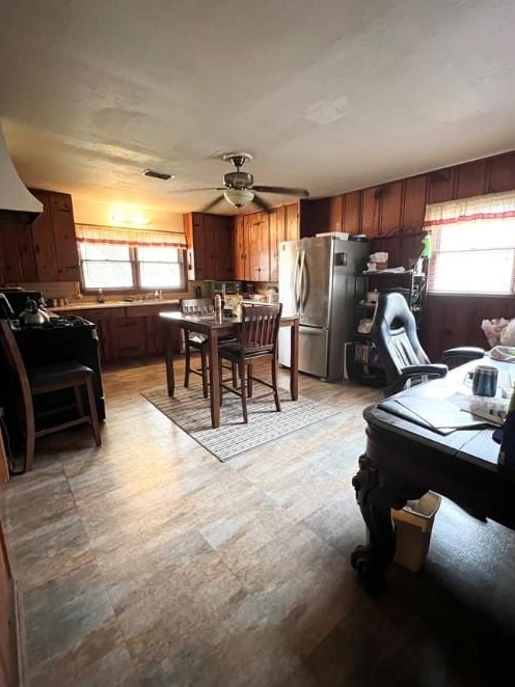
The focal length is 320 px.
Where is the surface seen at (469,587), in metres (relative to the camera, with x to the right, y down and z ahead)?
(0.88, 1.01, 1.32)

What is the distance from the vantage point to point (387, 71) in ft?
5.60

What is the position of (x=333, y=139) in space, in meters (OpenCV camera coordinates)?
(0.62, -1.66, 2.57)

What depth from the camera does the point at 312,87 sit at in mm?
1852

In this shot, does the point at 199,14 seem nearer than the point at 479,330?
Yes

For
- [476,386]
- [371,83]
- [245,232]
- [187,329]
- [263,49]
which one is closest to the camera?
[476,386]

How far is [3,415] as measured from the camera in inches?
96.7

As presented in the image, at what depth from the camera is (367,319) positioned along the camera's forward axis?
3.86 meters

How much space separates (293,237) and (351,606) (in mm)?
4227

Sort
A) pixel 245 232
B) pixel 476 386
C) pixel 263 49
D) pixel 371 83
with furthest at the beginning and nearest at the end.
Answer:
pixel 245 232
pixel 371 83
pixel 263 49
pixel 476 386

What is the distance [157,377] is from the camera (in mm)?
4104

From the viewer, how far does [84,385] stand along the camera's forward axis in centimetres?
267

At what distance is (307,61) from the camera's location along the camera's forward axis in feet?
5.33

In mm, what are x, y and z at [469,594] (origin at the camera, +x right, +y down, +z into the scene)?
(863, 1017, 1301)

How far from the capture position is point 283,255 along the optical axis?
14.0ft

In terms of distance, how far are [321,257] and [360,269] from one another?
59 centimetres

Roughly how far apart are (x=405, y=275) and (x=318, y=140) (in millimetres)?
1792

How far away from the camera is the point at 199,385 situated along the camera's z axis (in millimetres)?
3796

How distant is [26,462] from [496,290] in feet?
13.6

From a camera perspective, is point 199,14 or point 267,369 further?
point 267,369

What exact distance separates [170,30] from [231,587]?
2446mm

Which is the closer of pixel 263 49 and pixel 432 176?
pixel 263 49

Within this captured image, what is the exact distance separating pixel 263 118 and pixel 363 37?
90cm
